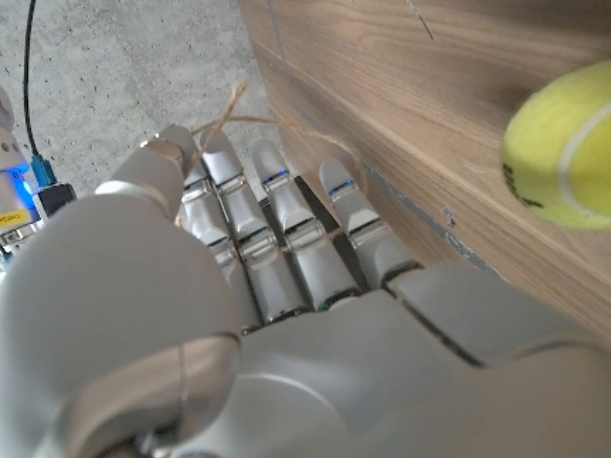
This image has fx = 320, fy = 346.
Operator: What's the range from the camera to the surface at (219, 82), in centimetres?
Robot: 78.2
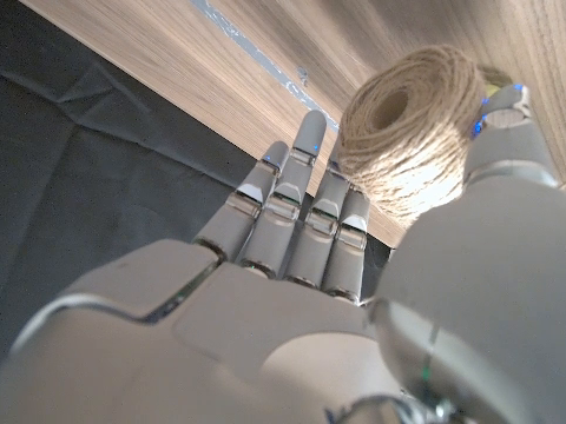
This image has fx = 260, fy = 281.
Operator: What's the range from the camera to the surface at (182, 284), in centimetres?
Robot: 6.9
